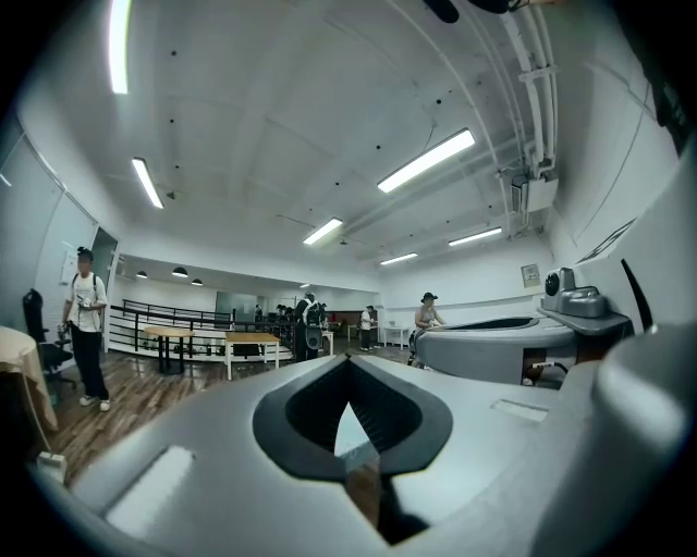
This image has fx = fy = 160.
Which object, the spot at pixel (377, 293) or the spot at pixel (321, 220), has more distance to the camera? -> spot at pixel (377, 293)
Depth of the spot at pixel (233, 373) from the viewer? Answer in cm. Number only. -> 245
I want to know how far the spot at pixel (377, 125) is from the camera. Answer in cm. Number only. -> 173
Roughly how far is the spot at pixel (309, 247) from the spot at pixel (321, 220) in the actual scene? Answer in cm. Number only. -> 120
